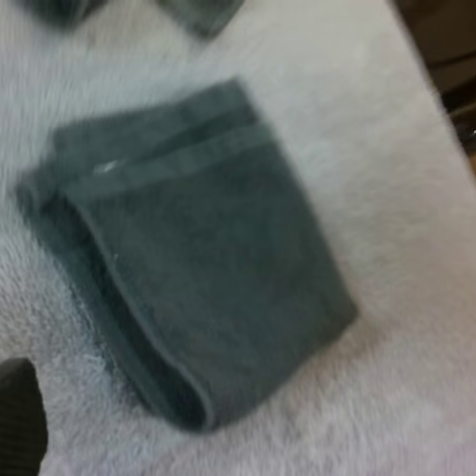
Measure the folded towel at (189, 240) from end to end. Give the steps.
Actual size ≈ 16.0 cm
Edge pixels: (113, 115), (278, 386)
Size in pixels = √((278 − 113)² + (386 − 115)²) = 317 px
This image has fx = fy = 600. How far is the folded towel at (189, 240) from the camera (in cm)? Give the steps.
Distance from the camera = focal length × actual size / size in pixels = 600 × 16.0 / 317 = 30.3 cm
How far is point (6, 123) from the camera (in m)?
0.27
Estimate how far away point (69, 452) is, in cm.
23.3
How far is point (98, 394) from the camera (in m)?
0.25
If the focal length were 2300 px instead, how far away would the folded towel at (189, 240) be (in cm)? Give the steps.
Distance from the camera = focal length × actual size / size in pixels = 2300 × 16.0 / 317 = 116.1 cm
